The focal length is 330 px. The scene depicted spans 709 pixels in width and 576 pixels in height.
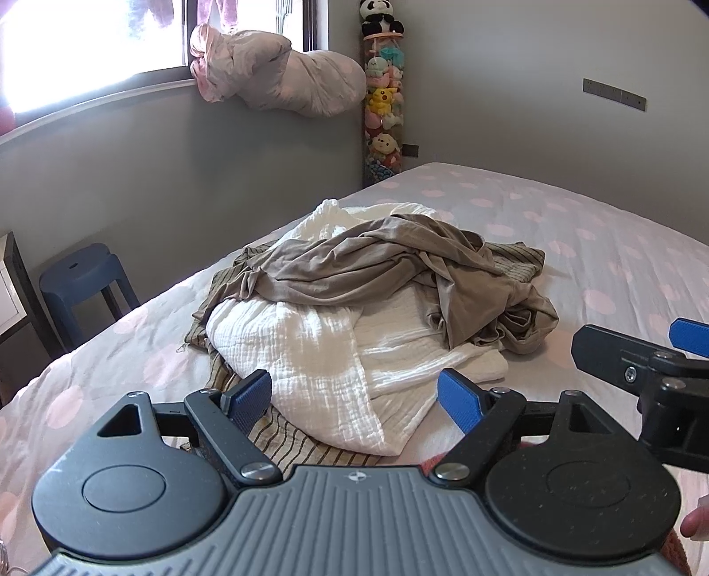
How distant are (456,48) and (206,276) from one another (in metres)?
2.03

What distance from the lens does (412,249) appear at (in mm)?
392

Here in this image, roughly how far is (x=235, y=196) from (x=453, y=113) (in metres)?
1.44

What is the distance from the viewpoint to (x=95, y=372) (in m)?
0.35

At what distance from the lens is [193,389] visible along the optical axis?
1.156 feet

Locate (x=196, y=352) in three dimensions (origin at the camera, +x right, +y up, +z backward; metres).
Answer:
(-0.219, -0.080, -0.407)

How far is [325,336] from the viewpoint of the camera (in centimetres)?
36.1

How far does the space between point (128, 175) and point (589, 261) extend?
147.7 cm

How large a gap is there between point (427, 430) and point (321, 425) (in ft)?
0.34

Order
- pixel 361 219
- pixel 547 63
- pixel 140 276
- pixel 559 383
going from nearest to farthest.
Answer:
1. pixel 559 383
2. pixel 361 219
3. pixel 140 276
4. pixel 547 63

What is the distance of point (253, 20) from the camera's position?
1633 millimetres

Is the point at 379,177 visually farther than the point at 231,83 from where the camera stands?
Yes

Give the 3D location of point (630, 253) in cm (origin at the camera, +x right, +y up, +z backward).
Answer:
(70.5, 10.5, -62.6)

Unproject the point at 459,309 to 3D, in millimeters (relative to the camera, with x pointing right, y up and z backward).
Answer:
(120, -17, -372)

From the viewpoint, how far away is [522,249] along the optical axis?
0.55 metres

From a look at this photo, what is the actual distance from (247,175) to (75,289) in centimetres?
100.2

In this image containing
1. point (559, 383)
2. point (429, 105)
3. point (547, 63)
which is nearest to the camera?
point (559, 383)

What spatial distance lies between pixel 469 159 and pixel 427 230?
1.85 metres

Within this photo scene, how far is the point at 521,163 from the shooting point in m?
1.74

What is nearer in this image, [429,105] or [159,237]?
[159,237]

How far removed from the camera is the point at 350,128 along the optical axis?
6.382 feet

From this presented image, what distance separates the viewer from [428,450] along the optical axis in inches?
11.15

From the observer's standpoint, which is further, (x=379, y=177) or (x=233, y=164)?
(x=379, y=177)
